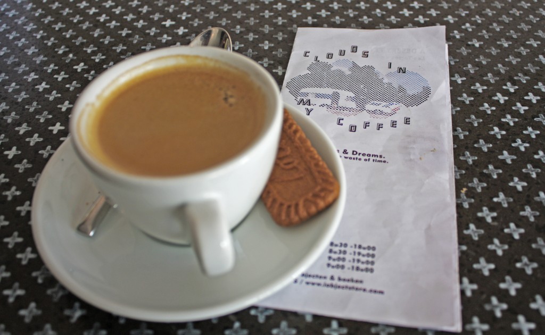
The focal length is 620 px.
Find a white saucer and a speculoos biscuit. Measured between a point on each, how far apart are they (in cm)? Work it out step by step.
White saucer: at (164, 266), depth ~ 28.3 cm
Speculoos biscuit: at (298, 179), depth ~ 29.7 cm
Gap across the image ~ 7.3 cm
Depth gap = 29.7 - 28.3 = 1.4 cm
Distance = sqrt(gap across the image**2 + depth gap**2) = sqrt(7.3**2 + 1.4**2) = 7.4 cm
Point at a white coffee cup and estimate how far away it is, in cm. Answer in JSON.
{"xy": [196, 192], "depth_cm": 24.9}
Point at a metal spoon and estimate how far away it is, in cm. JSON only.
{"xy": [102, 201], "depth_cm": 30.7}
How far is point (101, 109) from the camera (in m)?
0.291
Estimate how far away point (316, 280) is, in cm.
28.9
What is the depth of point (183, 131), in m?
0.280
